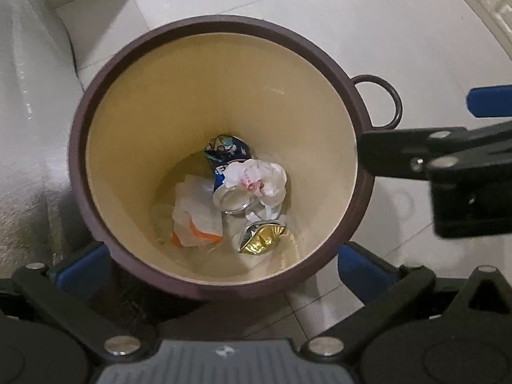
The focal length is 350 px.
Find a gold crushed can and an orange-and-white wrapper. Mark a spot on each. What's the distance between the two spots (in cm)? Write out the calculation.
Gold crushed can: at (264, 234), depth ~ 46.4 cm
Orange-and-white wrapper: at (195, 220), depth ~ 46.3 cm
Gap in the image plane ~ 9.7 cm
Depth gap = 46.4 - 46.3 = 0.1 cm
Straight-line distance = sqrt(gap in the image plane**2 + depth gap**2) = sqrt(9.7**2 + 0.1**2) = 9.7 cm
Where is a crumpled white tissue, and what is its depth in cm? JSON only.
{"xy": [257, 178], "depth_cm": 42.7}
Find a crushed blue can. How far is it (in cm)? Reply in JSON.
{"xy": [225, 151], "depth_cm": 47.6}
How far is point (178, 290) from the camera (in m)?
0.22
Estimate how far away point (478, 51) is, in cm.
94.5
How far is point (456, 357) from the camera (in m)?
0.04
